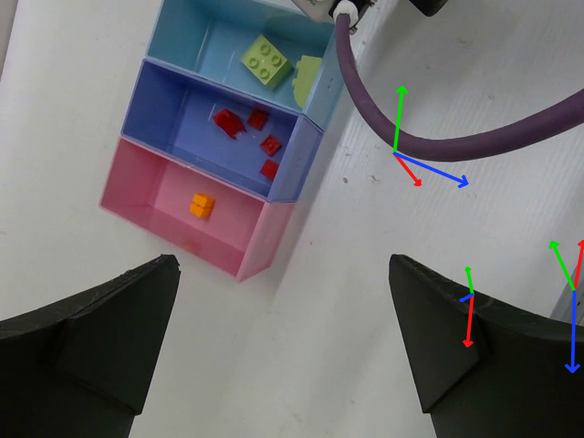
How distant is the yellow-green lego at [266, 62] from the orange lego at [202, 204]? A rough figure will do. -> 15 centimetres
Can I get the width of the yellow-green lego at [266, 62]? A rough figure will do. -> 4 centimetres
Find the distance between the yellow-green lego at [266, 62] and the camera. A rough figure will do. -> 34 centimetres
